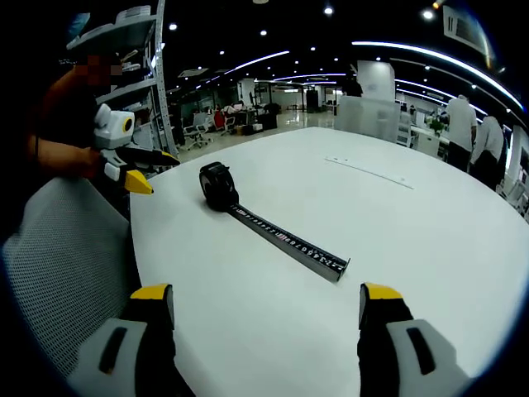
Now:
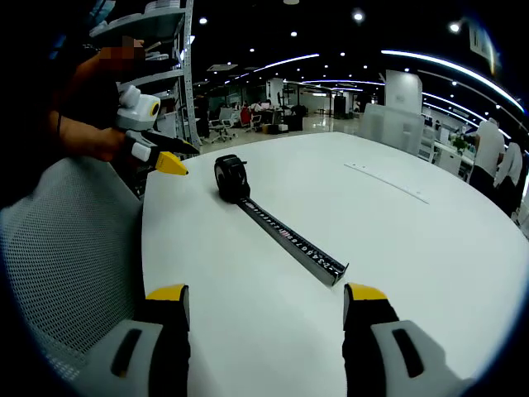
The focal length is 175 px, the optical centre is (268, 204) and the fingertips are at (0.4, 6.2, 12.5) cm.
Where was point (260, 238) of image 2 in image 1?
[255, 243]
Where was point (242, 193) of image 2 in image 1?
[231, 200]
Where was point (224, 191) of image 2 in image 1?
[212, 200]
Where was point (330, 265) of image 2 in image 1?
[332, 262]
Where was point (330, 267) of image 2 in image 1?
[332, 264]
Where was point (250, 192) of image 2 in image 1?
[238, 198]
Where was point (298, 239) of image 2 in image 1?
[296, 241]
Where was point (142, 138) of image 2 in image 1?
[114, 157]
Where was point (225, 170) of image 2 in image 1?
[211, 179]
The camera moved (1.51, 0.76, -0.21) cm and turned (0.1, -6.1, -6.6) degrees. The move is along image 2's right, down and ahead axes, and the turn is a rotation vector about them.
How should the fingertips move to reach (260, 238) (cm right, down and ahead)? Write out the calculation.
In image 1: (255, 243)
Lens distortion: small
With the camera's turn undone = (255, 243) rotated by (-0.1, 6.1, 6.6) degrees = (269, 243)
Parallax in x = 269 - 260 = 9 px, too small to triangulate
Depth ≈ 25.7 cm
Right of the camera = (x - centre x) · depth / focal length = (260 - 268) · 25.7 / 175 = -1.2 cm
Down from the camera = (y - centre y) · depth / focal length = (238 - 204) · 25.7 / 175 = 5.0 cm
Offset = (right, down, depth) - fingertips = (-1.2, 5.0, 25.7) - (0.4, 6.2, 12.5) = (-1.6, -1.2, 13.2) cm
If I closed now, would that point be between the fingertips? no
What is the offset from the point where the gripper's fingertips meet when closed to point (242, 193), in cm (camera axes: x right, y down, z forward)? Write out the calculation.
In image 1: (231, 200)
Lens distortion: small
With the camera's turn undone = (231, 200) rotated by (-0.1, 6.1, 6.6) degrees = (251, 197)
Parallax in x = 251 - 242 = 9 px, too small to triangulate
Depth ≈ 33.6 cm
Right of the camera = (x - centre x) · depth / focal length = (242 - 268) · 33.6 / 175 = -5.0 cm
Down from the camera = (y - centre y) · depth / focal length = (193 - 204) · 33.6 / 175 = -2.1 cm
Offset = (right, down, depth) - fingertips = (-5.0, -2.1, 33.6) - (0.4, 6.2, 12.5) = (-5.4, -8.3, 21.1) cm
If I closed now, would that point be between the fingertips? no
